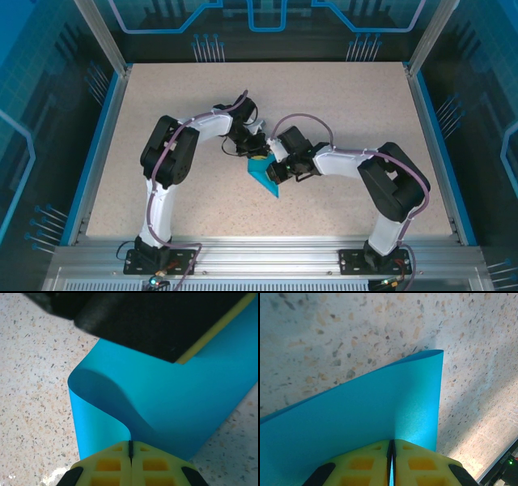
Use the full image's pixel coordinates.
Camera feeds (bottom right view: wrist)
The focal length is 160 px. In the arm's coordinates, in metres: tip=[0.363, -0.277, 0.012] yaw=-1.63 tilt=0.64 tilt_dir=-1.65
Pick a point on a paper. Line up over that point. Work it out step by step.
Paper: at (361, 409)
Where the gripper would land: (391, 446)
Error right in the image ≈ -0.017 m
Error up in the image ≈ 0.035 m
Image right, in the arm's axes = (cos(yaw), sin(yaw)) = (cos(-1.63), sin(-1.63)) = (-0.059, -0.998)
Image up, in the arm's axes = (-sin(yaw), cos(yaw)) = (0.998, -0.059)
Move = error right × image right + error up × image up = -0.017 × (-0.059, -0.998) + 0.035 × (0.998, -0.059) = (0.036, 0.015) m
Goal = tip + move = (0.363, -0.277) + (0.036, 0.015) = (0.399, -0.262) m
Distance to move = √(0.036² + 0.015²) = 0.039 m
Already lined up (within 0.02 m)? 0.039 ≥ 0.02, so no
